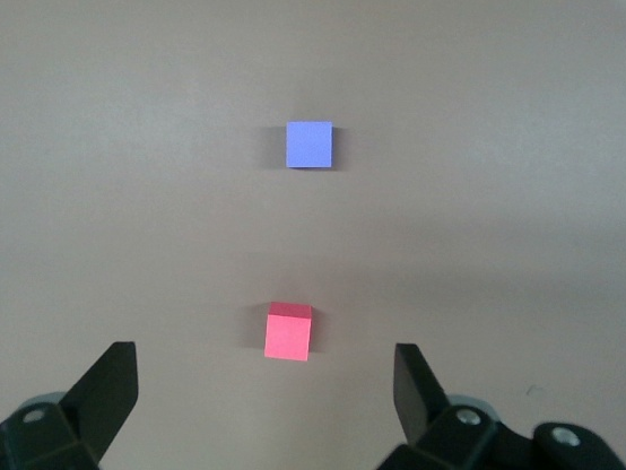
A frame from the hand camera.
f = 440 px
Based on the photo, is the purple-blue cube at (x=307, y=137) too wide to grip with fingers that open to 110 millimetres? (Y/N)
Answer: N
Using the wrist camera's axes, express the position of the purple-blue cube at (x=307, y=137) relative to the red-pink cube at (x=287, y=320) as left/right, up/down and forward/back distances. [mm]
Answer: right 27, up 251 and back 25
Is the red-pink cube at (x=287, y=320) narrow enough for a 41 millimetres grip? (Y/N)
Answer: N
